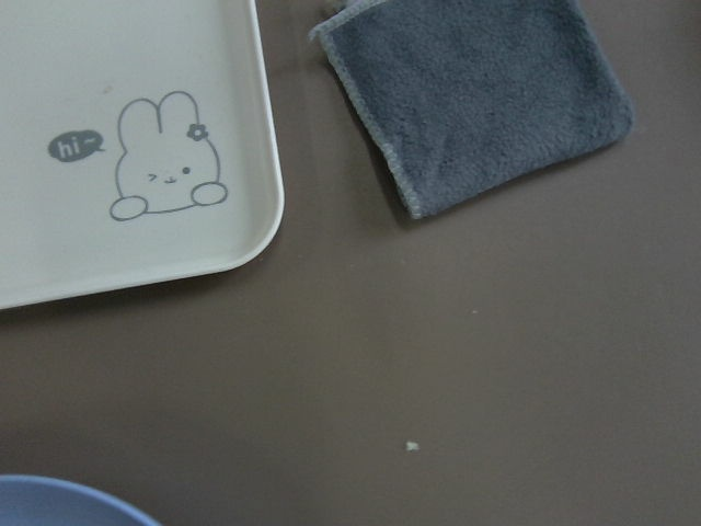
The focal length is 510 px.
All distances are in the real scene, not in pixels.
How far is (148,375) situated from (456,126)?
0.647 ft

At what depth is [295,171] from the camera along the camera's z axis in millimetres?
258

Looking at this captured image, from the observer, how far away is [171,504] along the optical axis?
0.240 meters

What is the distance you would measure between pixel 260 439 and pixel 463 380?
4.01 inches

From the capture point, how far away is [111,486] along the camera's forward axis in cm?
24.2

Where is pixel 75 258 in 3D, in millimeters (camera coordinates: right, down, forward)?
(-140, -2, 255)

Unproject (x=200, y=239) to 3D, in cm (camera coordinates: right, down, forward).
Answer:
(-7.6, -1.1, 25.5)

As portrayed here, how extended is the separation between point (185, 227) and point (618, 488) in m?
0.243

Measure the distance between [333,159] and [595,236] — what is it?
13.6 cm

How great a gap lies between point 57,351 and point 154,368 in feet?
0.163

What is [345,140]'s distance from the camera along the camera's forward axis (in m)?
0.259

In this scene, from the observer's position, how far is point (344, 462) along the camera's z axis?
0.239m

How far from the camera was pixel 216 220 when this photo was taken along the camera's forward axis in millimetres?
256

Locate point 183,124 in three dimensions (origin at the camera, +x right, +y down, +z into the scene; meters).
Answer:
(-0.087, -0.072, 0.264)

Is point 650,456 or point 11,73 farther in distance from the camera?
point 11,73

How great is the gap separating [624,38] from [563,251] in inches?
4.71

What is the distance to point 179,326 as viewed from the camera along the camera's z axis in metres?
0.250

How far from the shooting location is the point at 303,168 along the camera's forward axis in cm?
25.7

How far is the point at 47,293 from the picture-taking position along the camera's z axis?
246 mm

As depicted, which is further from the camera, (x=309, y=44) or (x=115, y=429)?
(x=309, y=44)
